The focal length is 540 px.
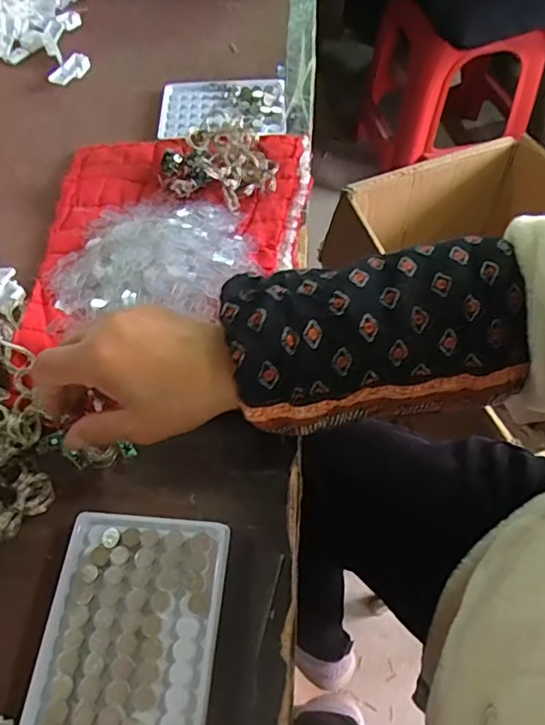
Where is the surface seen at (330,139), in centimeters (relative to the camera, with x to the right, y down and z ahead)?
(17.2, -66.6, 160.7)

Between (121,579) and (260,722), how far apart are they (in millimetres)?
110

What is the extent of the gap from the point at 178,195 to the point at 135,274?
0.107 meters

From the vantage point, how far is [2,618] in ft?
1.066

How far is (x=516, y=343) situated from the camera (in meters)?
0.314

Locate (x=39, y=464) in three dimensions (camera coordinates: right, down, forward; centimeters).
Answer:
(-15.9, 7.0, 36.8)

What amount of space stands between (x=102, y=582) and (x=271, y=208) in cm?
33.1

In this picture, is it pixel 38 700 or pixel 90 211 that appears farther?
pixel 90 211

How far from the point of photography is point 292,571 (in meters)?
0.332

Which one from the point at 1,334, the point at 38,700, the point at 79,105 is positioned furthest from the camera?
the point at 79,105

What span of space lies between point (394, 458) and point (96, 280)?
0.303 m

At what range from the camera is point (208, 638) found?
1.007ft

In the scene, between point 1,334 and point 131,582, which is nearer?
point 131,582

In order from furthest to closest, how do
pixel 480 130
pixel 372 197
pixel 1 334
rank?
pixel 480 130
pixel 372 197
pixel 1 334

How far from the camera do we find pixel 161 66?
2.044 feet

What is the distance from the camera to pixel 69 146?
55.9 cm

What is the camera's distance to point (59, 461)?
1.215ft

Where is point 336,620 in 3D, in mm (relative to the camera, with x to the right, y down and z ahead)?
(87, 352, 735)

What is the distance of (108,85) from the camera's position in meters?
0.615

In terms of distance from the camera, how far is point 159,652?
30.0 centimetres

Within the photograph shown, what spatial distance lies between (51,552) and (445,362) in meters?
0.271

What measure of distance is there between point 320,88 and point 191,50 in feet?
3.643

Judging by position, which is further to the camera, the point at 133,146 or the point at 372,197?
the point at 372,197
